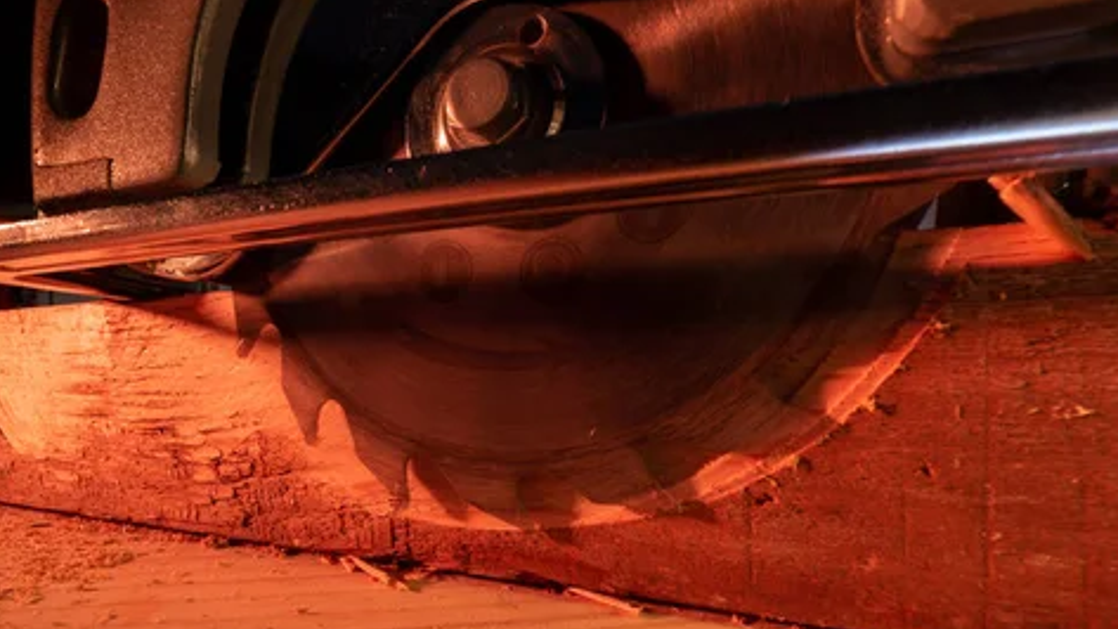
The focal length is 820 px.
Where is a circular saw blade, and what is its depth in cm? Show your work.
Location: (587, 346)
Opposite edges: (289, 393), (918, 299)
Size in pixels = sqrt((918 - 289)**2 + (393 - 299)**2) = 636 px
Real size ~ 15.3 cm
Depth = focal length * real size / size in pixels = 820 * 15.3 / 636 = 19.7 cm
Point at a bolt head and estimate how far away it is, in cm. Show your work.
Location: (483, 98)
Opposite edges: (457, 67), (514, 128)
Size in pixels = sqrt((514 - 457)**2 + (128 - 67)**2) = 83 px
Real size ~ 1.9 cm
Depth = focal length * real size / size in pixels = 820 * 1.9 / 83 = 18.8 cm
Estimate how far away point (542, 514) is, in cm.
20.5
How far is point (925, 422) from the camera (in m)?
0.168
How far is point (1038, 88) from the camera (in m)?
0.119
